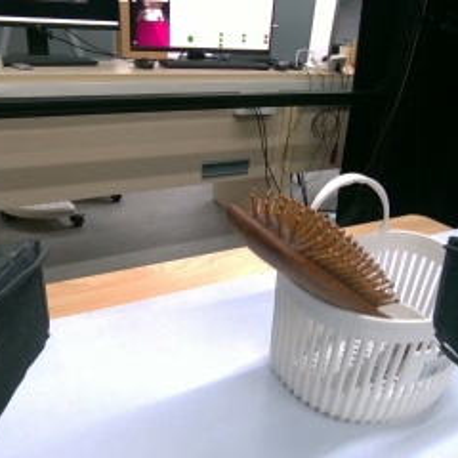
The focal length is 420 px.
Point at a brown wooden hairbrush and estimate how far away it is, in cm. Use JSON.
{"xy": [300, 243], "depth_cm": 23.9}
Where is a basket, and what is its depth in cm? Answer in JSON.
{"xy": [361, 365], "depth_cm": 27.6}
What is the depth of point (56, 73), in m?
1.248
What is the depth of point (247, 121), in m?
1.572
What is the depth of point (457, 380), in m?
0.346
